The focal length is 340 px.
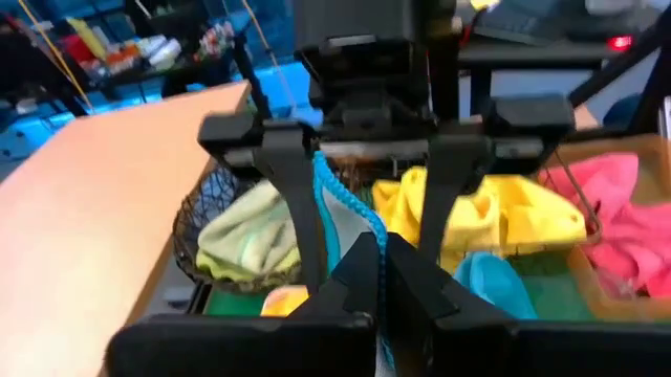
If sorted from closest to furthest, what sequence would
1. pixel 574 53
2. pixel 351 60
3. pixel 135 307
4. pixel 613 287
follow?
pixel 351 60
pixel 613 287
pixel 135 307
pixel 574 53

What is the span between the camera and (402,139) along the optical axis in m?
0.183

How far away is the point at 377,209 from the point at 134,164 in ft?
2.334

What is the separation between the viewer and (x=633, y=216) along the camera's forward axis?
40.3 cm

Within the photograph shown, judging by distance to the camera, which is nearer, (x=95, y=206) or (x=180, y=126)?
(x=95, y=206)

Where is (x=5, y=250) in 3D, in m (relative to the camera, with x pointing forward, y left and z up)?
(0.768, 0.760, -0.134)

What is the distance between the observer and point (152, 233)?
27.00 inches

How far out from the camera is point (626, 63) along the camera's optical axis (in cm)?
45.6

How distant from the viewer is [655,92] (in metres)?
0.485

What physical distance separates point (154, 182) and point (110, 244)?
0.182 metres

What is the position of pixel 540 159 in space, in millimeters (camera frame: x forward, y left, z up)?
(182, -109, 17)

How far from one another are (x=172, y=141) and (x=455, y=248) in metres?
0.834

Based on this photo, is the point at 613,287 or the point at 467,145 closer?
the point at 467,145

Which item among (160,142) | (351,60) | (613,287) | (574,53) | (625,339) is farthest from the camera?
(160,142)

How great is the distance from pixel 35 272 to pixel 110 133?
21.78 inches

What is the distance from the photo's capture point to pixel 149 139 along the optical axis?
39.02 inches

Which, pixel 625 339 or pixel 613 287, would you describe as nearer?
pixel 625 339

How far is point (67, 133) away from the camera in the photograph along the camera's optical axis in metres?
1.185

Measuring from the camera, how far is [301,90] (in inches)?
106.76

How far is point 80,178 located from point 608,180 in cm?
116.9

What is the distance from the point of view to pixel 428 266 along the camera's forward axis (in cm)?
7.9

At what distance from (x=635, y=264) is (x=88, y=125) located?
1509 millimetres

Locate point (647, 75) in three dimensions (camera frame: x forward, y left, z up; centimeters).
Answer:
(51.7, -47.5, 17.9)
